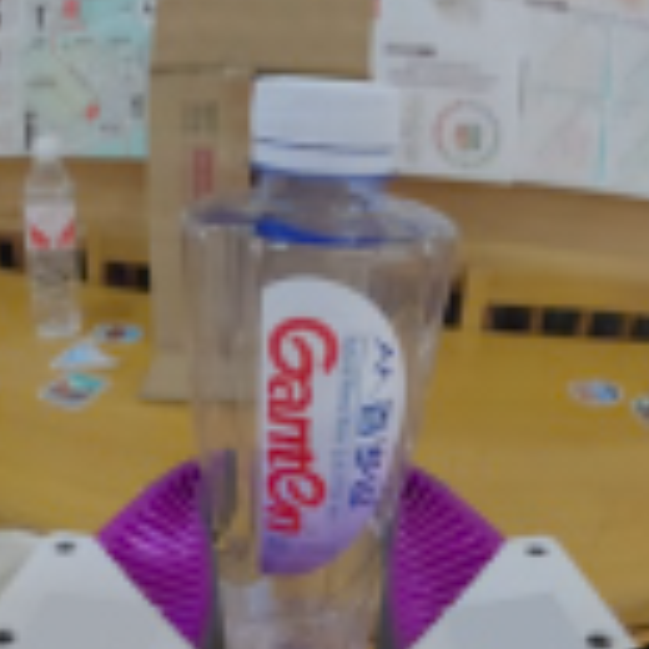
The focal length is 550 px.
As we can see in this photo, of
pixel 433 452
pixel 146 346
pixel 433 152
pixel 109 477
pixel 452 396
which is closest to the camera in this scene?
pixel 109 477

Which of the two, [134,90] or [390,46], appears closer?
[390,46]

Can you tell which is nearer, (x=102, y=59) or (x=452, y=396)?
(x=452, y=396)

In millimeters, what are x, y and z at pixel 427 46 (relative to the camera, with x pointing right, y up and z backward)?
(132, 339, -606)

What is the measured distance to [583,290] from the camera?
0.68 metres

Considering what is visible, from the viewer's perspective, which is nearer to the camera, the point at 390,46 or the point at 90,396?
the point at 90,396

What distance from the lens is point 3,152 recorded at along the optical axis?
29.46 inches

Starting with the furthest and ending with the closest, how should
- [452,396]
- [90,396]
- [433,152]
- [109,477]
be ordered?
[433,152]
[452,396]
[90,396]
[109,477]

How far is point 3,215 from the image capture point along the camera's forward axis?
31.96 inches

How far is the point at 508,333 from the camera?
28.97 inches

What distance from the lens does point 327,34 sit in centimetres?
47.0

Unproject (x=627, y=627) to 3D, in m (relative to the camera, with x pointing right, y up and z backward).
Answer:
(0.215, -0.225, -0.295)

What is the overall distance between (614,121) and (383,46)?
1.051 ft

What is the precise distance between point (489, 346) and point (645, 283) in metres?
0.26

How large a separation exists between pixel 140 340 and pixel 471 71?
1.692ft

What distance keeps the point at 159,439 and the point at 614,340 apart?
62.8 centimetres

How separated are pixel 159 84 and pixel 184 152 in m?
0.07

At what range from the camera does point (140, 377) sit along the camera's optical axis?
531mm

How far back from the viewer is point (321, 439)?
0.322 feet

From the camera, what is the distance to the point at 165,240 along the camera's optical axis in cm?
53.3

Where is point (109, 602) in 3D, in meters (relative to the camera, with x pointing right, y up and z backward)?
(-0.035, -0.049, -0.079)

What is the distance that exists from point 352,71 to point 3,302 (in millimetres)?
547

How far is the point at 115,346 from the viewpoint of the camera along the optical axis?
586 mm
